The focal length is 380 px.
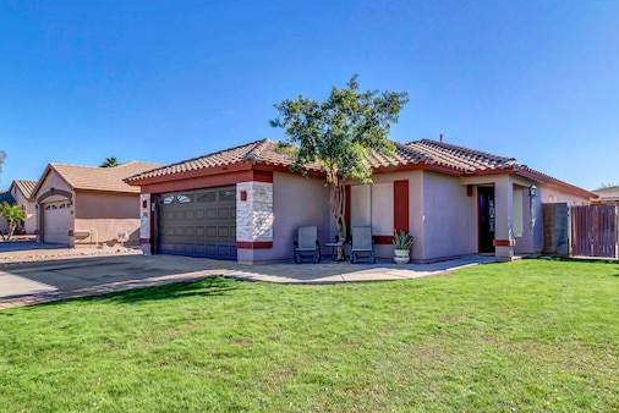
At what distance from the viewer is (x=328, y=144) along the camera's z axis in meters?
10.4

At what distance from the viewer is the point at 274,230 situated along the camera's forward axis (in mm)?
12497

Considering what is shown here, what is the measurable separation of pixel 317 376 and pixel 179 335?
2.17 metres

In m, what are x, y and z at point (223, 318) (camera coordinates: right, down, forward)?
(-1.27, 1.66, 5.63)

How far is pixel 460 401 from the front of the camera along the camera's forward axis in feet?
9.95

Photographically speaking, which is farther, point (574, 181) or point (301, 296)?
point (574, 181)

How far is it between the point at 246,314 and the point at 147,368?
2081mm

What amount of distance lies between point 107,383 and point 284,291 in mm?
4263

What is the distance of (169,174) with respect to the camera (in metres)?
14.9

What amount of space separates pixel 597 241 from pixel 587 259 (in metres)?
0.79

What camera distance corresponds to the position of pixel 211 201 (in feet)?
46.4

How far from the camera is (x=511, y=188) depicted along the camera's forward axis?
42.0 feet

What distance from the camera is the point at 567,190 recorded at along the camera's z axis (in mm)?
18262

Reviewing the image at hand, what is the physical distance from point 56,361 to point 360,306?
13.4 feet

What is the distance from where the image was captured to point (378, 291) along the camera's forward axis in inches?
288

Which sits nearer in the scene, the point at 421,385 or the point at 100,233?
the point at 421,385

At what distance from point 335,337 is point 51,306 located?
5158mm

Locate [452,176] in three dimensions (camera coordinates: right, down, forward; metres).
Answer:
(4.99, -1.03, 13.28)

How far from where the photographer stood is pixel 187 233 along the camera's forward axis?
15.2m

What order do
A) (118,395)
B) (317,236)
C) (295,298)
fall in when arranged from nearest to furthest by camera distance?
(118,395)
(295,298)
(317,236)

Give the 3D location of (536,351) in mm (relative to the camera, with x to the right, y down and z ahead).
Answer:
(2466, 1576, 4016)

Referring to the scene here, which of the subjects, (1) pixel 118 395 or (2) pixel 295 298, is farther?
(2) pixel 295 298

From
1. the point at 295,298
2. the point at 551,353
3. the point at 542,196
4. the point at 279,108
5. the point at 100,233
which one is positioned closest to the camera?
the point at 551,353
